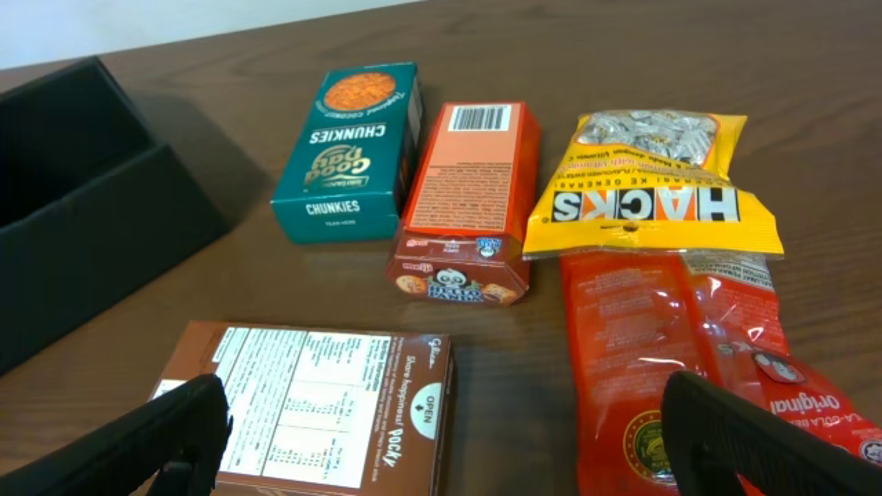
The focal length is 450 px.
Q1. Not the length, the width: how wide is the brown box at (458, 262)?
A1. Roughly 2.7 in.

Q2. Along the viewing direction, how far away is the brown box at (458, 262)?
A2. Roughly 9.1 in.

